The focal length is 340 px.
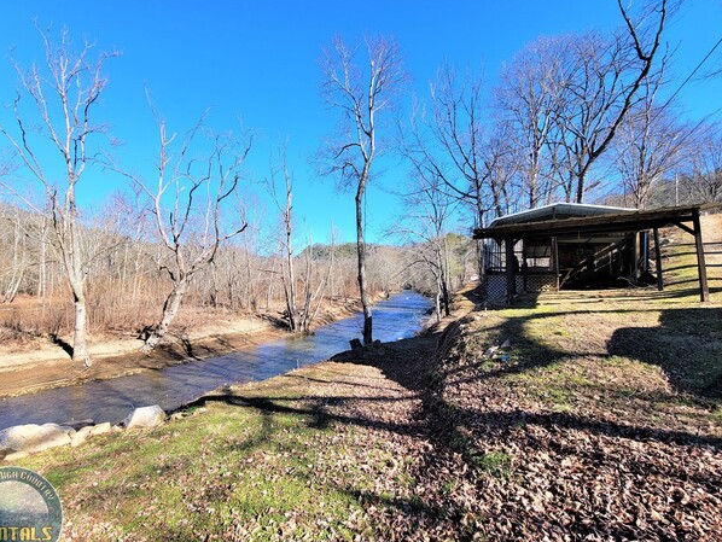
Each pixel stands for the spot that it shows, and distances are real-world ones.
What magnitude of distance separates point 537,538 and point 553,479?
2.81ft

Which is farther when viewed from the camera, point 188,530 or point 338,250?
point 338,250

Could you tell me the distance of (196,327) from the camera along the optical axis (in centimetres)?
2190

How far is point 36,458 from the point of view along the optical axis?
200 inches

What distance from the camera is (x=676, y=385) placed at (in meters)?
5.11

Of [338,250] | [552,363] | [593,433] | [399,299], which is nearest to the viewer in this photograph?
[593,433]

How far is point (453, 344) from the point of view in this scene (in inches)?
357

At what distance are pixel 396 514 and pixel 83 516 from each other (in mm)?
3420

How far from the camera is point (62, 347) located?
51.3ft

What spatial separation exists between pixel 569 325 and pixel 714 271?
944 centimetres

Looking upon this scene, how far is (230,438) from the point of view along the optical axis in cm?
552

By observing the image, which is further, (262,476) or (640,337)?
(640,337)

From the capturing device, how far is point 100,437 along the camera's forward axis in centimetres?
594

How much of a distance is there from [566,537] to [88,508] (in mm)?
4908

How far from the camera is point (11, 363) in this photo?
44.4 ft

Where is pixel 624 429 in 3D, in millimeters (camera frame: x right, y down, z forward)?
(3204, 1933, 4190)

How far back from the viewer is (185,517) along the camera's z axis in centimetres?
357

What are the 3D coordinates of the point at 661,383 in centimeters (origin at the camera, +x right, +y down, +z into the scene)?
(453, 171, 524)

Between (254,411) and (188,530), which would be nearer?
(188,530)

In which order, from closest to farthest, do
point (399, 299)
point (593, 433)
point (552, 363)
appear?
point (593, 433) → point (552, 363) → point (399, 299)

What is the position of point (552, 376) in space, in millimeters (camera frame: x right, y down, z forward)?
(3314, 1835, 5958)

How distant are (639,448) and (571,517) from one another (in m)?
1.44

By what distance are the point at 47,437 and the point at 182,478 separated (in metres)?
3.42
